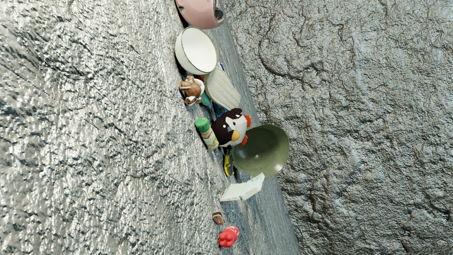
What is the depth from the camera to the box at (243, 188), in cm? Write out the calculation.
Edges: (219, 199), (262, 183)
Actual size across the line of sight: about 15.0 cm
Size in pixels = sqrt((262 - 219)^2 + (199 - 183)^2) = 46 px
Focal length: about 320 px
Distance = focal length * actual size / size in pixels = 320 * 15.0 / 46 = 104.3 cm
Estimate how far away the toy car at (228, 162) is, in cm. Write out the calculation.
Edges: (227, 151), (228, 176)
Actual size across the line of sight: about 9.4 cm
Size in pixels = sqrt((228 - 227)^2 + (176 - 151)^2) = 25 px
Distance = focal length * actual size / size in pixels = 320 * 9.4 / 25 = 120.3 cm
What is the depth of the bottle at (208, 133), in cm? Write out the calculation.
Edges: (199, 117), (214, 149)
Actual size across the line of sight: about 10.9 cm
Size in pixels = sqrt((214 - 199)^2 + (149 - 117)^2) = 35 px
Distance = focal length * actual size / size in pixels = 320 * 10.9 / 35 = 99.7 cm
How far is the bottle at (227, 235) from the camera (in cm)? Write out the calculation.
Edges: (235, 226), (221, 246)
Actual size across the line of sight: about 7.0 cm
Size in pixels = sqrt((235 - 221)^2 + (246 - 226)^2) = 24 px
Distance = focal length * actual size / size in pixels = 320 * 7.0 / 24 = 93.3 cm
